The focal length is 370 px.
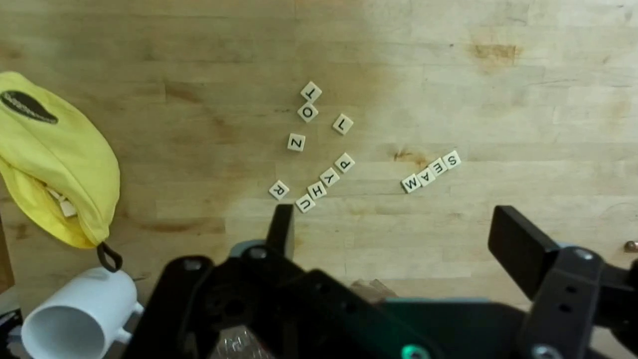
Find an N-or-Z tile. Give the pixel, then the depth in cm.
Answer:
(296, 142), 43.6 cm

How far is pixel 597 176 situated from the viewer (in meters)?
0.48

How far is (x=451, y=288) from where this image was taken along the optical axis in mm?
506

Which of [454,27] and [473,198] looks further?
[473,198]

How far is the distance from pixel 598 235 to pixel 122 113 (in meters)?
0.63

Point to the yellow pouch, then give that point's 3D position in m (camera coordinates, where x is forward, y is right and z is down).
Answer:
(69,144), at (0.397, -0.273, -0.039)

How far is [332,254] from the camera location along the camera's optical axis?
0.48 metres

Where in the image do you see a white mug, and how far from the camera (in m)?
(99,294), 0.404 m

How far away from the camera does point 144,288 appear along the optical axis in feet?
1.56

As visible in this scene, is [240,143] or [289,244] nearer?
[289,244]

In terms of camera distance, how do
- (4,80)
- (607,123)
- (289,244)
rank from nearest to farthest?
1. (289,244)
2. (4,80)
3. (607,123)

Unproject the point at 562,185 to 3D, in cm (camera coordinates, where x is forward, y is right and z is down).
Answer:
(47.8, 31.5, 0.6)

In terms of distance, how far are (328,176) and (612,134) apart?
36.4 centimetres

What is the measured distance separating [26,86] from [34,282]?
0.25 m

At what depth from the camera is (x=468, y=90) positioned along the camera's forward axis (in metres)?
0.44

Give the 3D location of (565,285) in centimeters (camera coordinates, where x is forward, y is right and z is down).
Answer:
(9.2, 6.1, 2.6)

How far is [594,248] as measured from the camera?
505 mm

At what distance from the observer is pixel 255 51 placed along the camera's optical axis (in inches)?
16.23

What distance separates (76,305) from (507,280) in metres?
0.53

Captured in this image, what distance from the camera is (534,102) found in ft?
1.47
